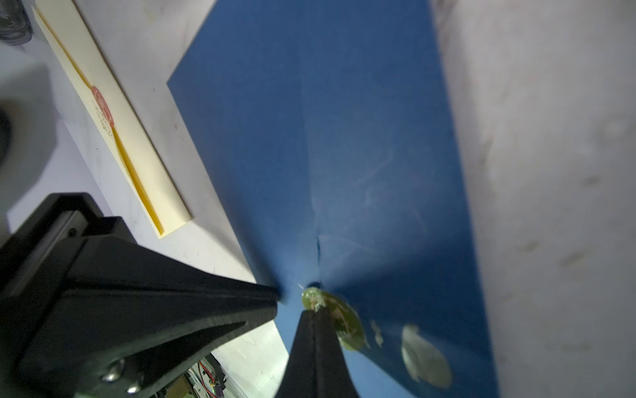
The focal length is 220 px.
<question>Give the pixel coordinates of a red seal.</question>
<answer><103, 106></answer>
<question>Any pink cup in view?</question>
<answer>no</answer>
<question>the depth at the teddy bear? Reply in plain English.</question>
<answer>I can't find the teddy bear in this picture.</answer>
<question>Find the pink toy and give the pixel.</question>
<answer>I don't see any pink toy in this image.</answer>
